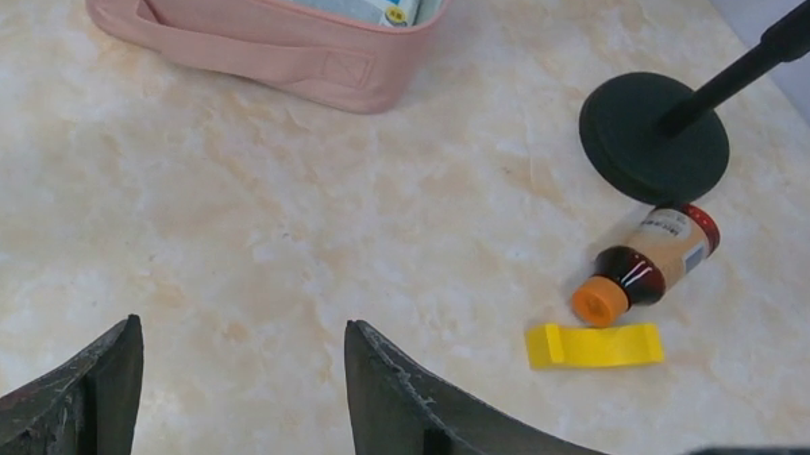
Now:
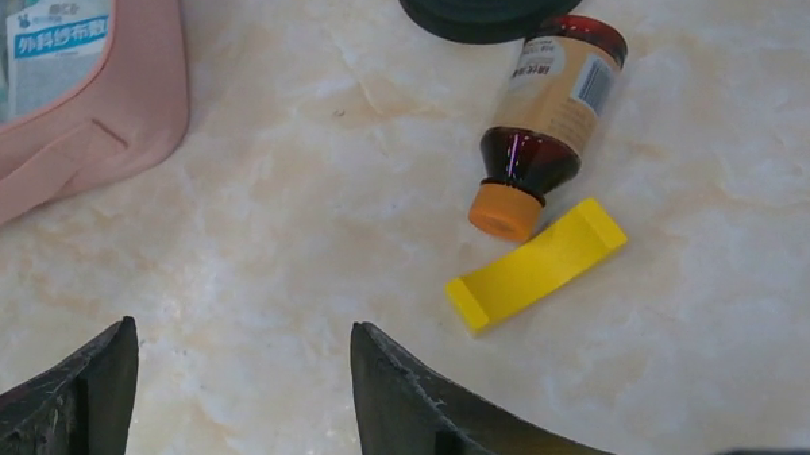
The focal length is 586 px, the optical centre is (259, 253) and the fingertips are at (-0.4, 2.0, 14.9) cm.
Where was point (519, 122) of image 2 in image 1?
[647, 254]
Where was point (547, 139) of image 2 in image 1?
[659, 274]
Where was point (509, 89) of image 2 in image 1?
[639, 229]
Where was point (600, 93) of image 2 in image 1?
[692, 266]
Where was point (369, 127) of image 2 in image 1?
[523, 192]
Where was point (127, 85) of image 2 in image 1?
[403, 53]
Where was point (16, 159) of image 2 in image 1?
[297, 40]
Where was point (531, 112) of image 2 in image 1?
[655, 252]
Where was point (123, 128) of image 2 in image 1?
[374, 76]
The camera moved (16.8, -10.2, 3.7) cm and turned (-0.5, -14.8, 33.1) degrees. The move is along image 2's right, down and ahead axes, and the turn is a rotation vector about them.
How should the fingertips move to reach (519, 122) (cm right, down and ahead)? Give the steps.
Match in image 1: (647, 254)
Lens distortion: small
Without the rotation = (647, 254) rotated by (0.5, 14.8, -33.1) degrees = (821, -64)
Shift in x = 821 - 519 = 302 px
Pixels from centre = 821 - 259 = 562 px
Depth = (focal length * move right - pixels from centre * move ahead) / shift = (586 * 16.8 - 562 * 3.7) / 302 = (9844.8 - 2079.4) / 302 = 7765.4 / 302 = 25.7 cm
Right of the camera = (x - centre x) * depth / focal length = (519 - 259) * 25.7 / 586 = 11.4 cm
Down from the camera = (y - centre y) * depth / focal length = (122 - 253) * 25.7 / 586 = -5.7 cm
From the fingertips = (right, down, depth) - fingertips = (11.4, -5.7, 25.7) - (-0.4, 2.0, 14.9) = (11.8, -7.7, 10.8) cm
Is that point where the fingertips would close? no
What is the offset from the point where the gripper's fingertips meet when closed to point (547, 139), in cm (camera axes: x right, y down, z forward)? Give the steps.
Match in image 1: (659, 274)
Lens distortion: small
Without the rotation = (659, 274) rotated by (0.5, 14.8, -33.1) degrees = (852, -54)
Shift in x = 852 - 547 = 305 px
Pixels from centre = 852 - 259 = 593 px
Depth = (focal length * move right - pixels from centre * move ahead) / shift = (586 * 16.8 - 593 * 3.7) / 305 = (9844.8 - 2194.1) / 305 = 7650.7 / 305 = 25.1 cm
Right of the camera = (x - centre x) * depth / focal length = (547 - 259) * 25.1 / 586 = 12.3 cm
Down from the camera = (y - centre y) * depth / focal length = (139 - 253) * 25.1 / 586 = -4.9 cm
From the fingertips = (right, down, depth) - fingertips = (12.3, -4.9, 25.1) - (-0.4, 2.0, 14.9) = (12.7, -6.9, 10.2) cm
Is that point where the fingertips would close? no
